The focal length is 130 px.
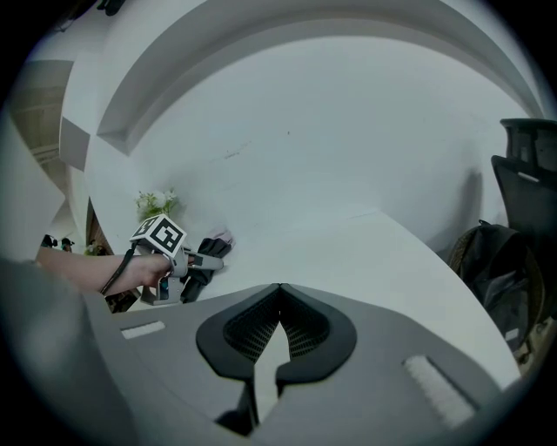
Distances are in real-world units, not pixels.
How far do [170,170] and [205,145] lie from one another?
0.648 ft

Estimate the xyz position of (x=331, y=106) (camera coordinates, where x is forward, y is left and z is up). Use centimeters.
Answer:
(26.5, -13.3, 29.7)

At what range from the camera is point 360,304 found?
68 mm

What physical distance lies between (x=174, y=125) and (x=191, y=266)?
1.579ft

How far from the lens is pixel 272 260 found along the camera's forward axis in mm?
307

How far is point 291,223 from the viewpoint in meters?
0.409

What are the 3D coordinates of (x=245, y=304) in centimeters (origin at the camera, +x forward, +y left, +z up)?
(7.3, 2.1, -5.2)

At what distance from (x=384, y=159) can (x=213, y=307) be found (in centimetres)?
46.0

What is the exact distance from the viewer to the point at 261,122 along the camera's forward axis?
0.308 m

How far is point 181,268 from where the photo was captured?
21.3 cm

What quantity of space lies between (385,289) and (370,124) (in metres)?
0.388

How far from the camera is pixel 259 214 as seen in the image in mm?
414

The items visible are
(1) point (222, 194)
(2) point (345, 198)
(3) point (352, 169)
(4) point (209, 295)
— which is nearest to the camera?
(4) point (209, 295)

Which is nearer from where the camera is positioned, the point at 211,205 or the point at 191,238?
the point at 211,205

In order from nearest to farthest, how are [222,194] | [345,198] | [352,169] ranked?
[352,169]
[345,198]
[222,194]

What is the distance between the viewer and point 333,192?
35.4 cm

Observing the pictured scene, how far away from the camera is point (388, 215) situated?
34.8 centimetres

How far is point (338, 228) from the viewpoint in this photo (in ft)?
1.128

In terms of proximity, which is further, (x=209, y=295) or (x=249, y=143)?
(x=249, y=143)

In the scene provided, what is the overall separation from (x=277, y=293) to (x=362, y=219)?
35.3cm

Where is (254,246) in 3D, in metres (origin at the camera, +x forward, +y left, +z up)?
(0.394, 0.078, -0.077)

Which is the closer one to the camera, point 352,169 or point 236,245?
point 352,169

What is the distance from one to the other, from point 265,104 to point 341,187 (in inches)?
12.29
